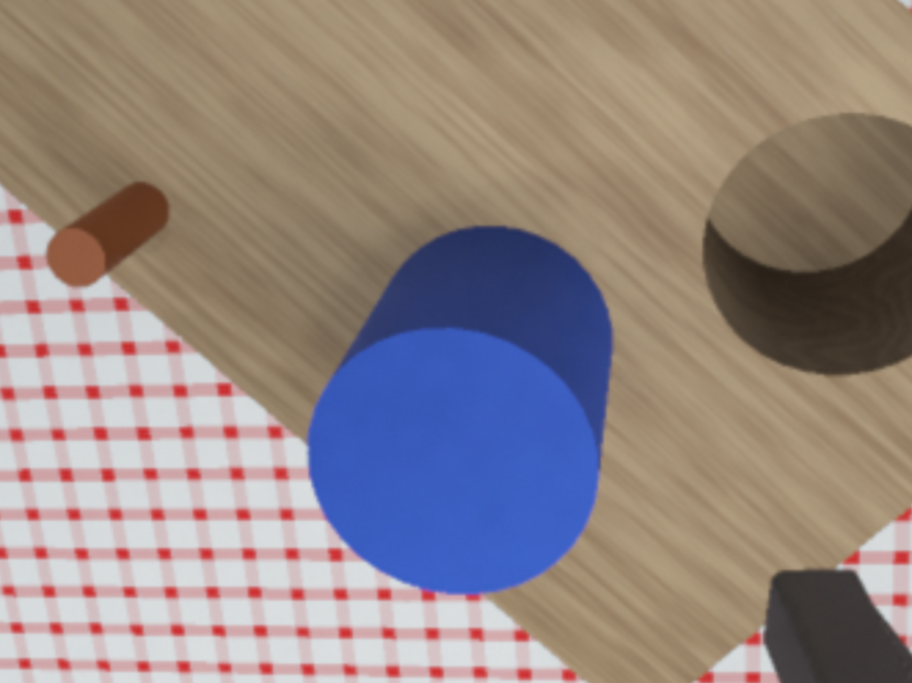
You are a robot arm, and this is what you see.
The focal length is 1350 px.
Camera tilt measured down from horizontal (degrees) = 67
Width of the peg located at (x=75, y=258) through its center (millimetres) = 8
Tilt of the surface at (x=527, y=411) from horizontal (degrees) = 0
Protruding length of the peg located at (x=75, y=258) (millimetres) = 25
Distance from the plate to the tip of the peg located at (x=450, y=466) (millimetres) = 42
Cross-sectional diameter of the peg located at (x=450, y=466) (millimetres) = 35
